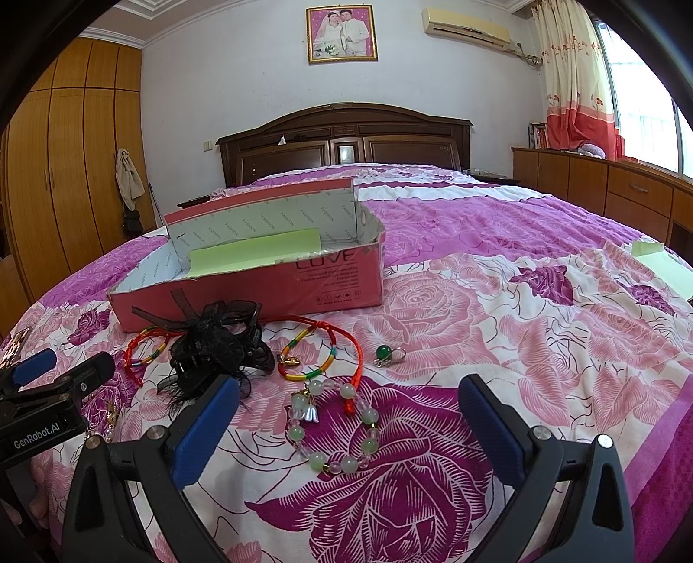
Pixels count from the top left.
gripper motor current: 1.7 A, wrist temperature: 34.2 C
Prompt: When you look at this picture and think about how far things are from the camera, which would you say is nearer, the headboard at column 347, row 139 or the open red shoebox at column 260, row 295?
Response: open red shoebox

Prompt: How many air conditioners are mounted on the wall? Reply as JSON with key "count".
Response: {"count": 1}

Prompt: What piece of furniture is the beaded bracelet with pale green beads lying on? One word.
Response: Bed

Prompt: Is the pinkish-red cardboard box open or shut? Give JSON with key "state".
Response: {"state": "open"}

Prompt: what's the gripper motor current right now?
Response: The gripper motor current is 1.7 A.

